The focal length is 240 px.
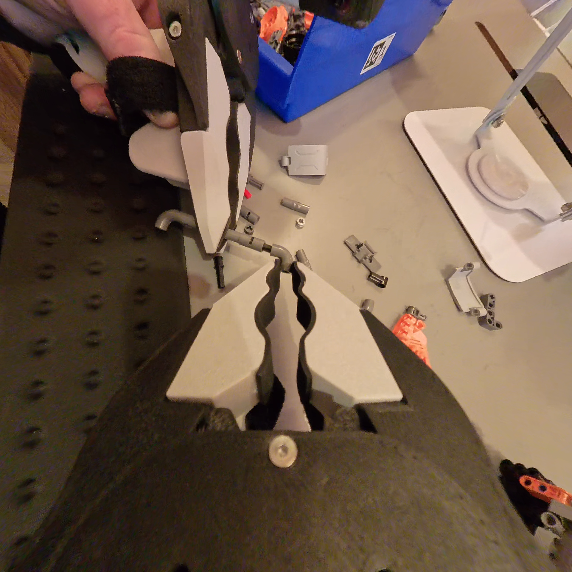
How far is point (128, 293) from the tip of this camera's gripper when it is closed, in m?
0.098

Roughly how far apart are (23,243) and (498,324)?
351 millimetres

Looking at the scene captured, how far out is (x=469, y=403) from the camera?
0.612ft

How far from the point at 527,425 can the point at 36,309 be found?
34.8 cm

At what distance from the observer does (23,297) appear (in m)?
0.133

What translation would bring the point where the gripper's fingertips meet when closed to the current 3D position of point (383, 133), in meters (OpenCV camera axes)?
(0.110, -0.158, 0.120)

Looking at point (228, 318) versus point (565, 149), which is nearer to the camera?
point (228, 318)

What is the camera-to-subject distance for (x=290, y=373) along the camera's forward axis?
0.552 ft

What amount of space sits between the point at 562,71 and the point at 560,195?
1.076 feet

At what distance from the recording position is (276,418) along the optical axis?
157 mm

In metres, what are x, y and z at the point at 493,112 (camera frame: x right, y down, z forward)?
(0.239, -0.200, 0.276)

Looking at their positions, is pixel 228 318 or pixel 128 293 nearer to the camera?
pixel 228 318

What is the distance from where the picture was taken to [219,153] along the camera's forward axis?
13.0cm

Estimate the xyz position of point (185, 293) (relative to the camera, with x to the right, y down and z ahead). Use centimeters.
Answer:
(-6.8, 0.5, 16.2)

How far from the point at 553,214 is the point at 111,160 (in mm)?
438

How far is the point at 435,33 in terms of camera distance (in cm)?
37.2

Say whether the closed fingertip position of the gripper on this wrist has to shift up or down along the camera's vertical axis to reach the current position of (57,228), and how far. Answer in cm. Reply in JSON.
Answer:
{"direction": "up", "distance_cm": 2.1}

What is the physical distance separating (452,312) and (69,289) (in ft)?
0.927

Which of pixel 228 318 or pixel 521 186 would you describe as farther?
pixel 521 186

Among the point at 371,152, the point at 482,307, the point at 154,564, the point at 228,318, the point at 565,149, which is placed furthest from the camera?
the point at 565,149

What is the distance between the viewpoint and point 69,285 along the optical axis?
140 millimetres

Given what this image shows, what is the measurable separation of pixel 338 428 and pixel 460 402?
18.6 cm

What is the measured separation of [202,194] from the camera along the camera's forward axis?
0.435ft

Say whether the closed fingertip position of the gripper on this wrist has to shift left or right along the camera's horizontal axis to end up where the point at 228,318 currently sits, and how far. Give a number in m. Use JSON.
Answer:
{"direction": "left", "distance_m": 0.022}

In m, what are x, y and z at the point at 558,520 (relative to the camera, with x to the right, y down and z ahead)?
(0.149, 0.128, 0.131)

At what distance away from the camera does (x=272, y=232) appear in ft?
0.663

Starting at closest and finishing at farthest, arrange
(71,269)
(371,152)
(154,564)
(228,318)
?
(154,564)
(228,318)
(71,269)
(371,152)
